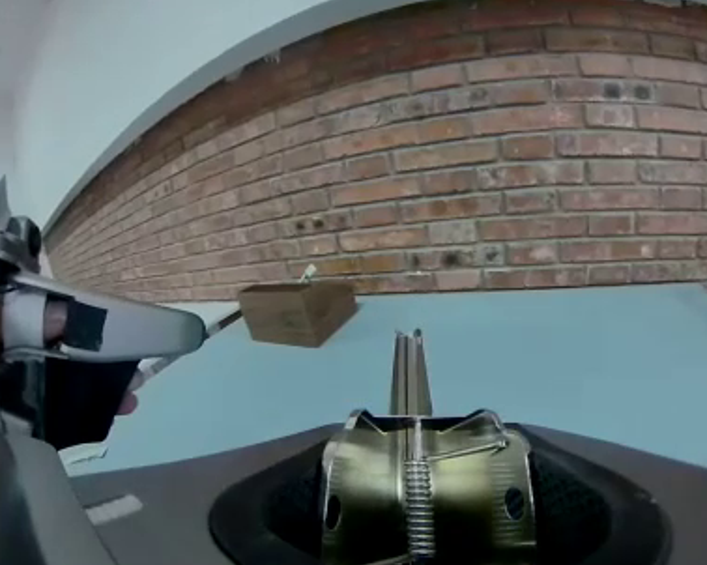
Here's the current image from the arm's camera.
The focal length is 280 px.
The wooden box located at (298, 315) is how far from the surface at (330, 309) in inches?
About 2.8 inches.
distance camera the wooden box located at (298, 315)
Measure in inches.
It's about 21.1 inches away.
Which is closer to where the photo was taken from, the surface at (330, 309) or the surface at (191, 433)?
The surface at (191, 433) is closer.
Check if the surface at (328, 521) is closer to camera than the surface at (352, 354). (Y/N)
Y.
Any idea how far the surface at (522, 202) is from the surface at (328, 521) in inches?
I'd say 24.3 inches.
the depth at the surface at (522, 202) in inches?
About 20.1 inches from the camera.
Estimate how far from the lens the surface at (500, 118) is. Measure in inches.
Depth: 18.8 inches.
